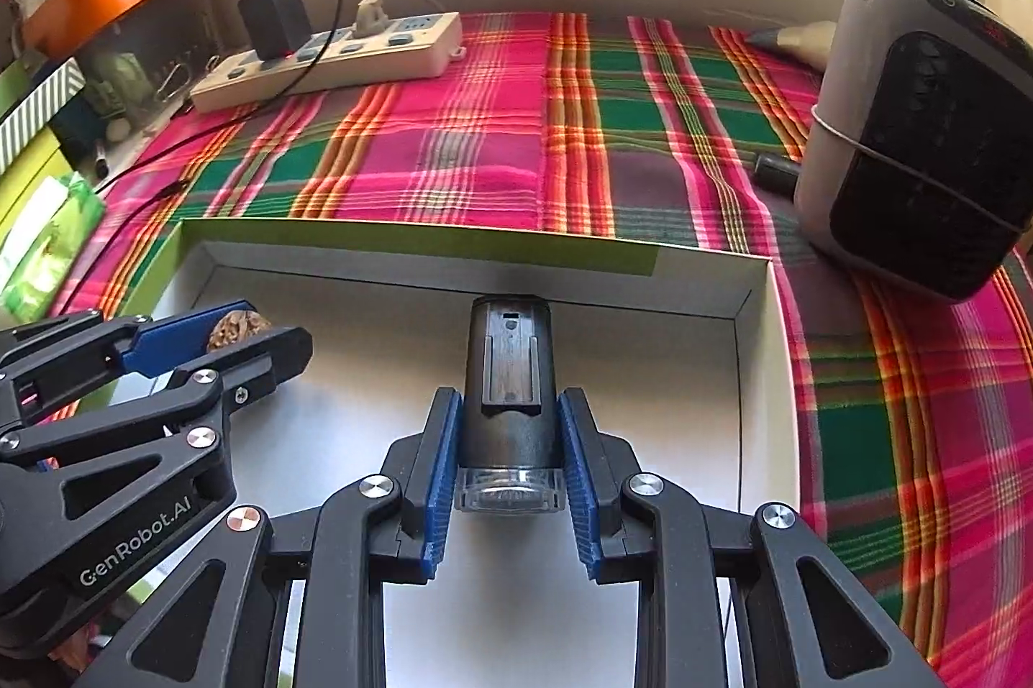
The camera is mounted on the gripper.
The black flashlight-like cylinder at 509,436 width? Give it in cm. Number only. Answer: 2.4
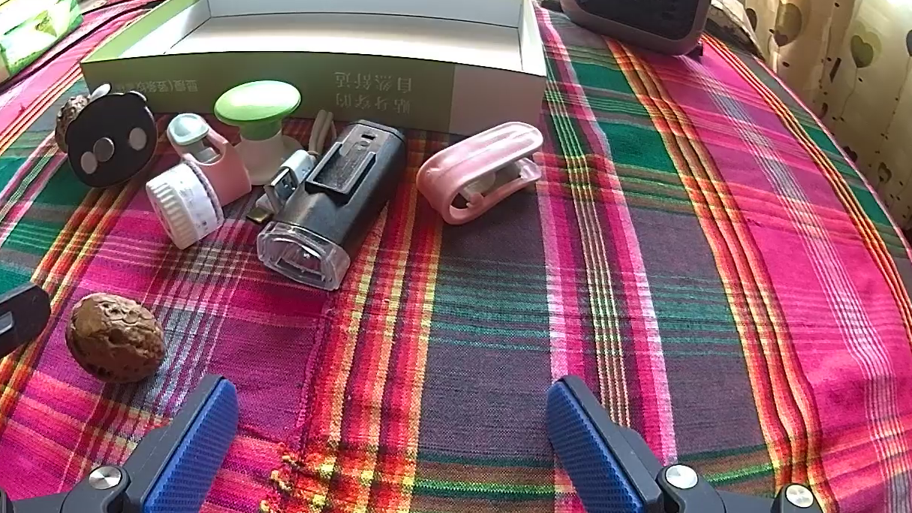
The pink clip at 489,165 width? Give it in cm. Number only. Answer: 2.5
